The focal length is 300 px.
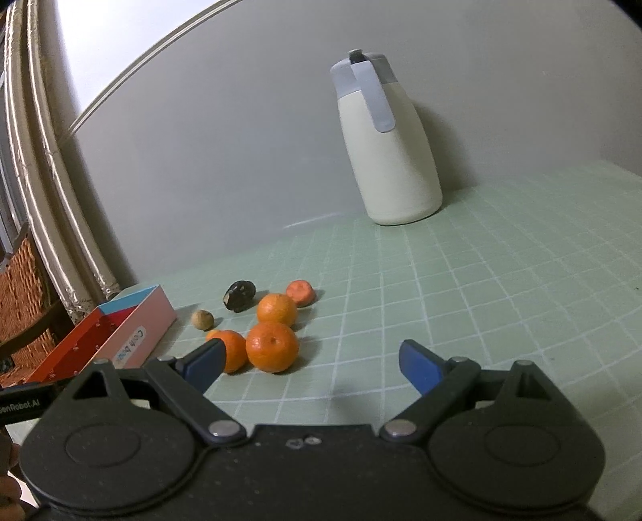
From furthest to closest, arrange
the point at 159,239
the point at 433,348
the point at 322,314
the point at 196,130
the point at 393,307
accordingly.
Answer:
the point at 159,239, the point at 196,130, the point at 322,314, the point at 393,307, the point at 433,348

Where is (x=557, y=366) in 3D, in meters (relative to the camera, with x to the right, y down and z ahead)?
(0.151, 0.058, 0.132)

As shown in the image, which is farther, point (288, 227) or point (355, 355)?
point (288, 227)

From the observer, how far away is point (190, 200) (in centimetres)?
64.5

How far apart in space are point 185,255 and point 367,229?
1.564 feet

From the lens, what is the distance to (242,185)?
60.2cm

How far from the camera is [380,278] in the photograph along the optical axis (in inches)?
12.59

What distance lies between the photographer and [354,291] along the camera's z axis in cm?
31.6

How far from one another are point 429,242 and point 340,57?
0.38m

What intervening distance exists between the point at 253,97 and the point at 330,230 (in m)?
0.31

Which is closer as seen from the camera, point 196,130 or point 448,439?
point 448,439

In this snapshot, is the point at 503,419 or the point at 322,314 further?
the point at 322,314

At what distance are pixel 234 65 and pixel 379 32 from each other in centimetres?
29.2

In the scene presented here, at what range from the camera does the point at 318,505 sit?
0.122ft

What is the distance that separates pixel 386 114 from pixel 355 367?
0.29 m

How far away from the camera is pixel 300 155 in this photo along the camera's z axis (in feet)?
1.80

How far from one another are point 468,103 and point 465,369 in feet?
1.77

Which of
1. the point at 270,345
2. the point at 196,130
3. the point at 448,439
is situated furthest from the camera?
the point at 196,130

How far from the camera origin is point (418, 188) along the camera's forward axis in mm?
407

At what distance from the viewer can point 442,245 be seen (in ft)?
1.10

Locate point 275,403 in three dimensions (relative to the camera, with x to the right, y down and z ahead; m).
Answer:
(-0.029, 0.097, 0.206)

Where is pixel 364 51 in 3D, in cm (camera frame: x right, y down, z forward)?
(9.3, -40.2, 43.0)

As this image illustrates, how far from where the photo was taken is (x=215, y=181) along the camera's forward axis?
0.61 meters
